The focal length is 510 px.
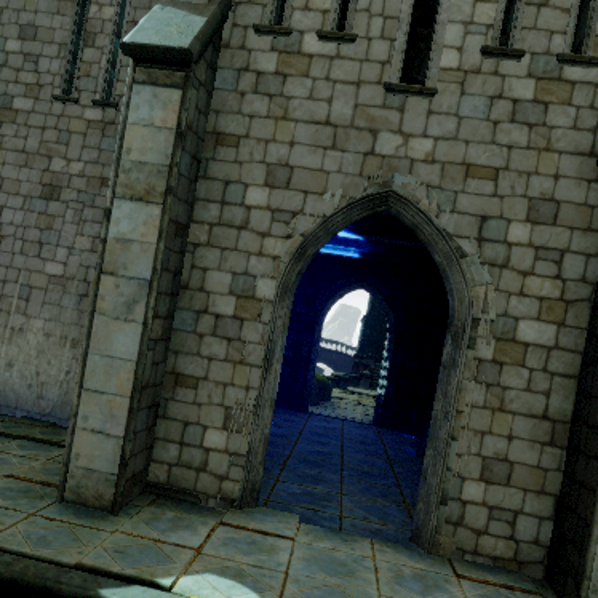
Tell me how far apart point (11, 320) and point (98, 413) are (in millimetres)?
5682

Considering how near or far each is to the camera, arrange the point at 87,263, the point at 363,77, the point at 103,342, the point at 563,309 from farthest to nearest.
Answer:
the point at 87,263, the point at 363,77, the point at 563,309, the point at 103,342

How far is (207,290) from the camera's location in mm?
7707

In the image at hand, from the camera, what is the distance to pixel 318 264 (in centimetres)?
1881

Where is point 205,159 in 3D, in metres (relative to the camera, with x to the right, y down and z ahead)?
(-1.44, -2.08, 7.90)

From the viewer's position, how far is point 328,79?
785cm

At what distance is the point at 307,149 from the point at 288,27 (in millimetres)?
1797

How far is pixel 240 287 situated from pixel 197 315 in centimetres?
79

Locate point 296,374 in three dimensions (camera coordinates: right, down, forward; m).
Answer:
(-0.13, 2.85, 18.51)

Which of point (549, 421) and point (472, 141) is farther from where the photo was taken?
point (472, 141)

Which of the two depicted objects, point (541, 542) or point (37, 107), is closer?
point (541, 542)

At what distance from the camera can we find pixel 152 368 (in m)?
7.08

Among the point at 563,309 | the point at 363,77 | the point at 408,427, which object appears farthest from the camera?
the point at 408,427

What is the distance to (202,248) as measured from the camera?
7.77 meters

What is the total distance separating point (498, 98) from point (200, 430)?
644cm

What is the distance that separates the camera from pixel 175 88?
692cm

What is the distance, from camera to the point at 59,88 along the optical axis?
470 inches

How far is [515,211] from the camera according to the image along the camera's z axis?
24.4 feet

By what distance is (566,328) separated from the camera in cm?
721

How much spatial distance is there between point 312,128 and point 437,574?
6420 mm

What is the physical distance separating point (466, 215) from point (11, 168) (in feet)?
32.7

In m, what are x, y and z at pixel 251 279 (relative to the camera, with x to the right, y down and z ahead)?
(-0.72, -0.26, 7.67)

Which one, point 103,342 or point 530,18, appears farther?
point 530,18
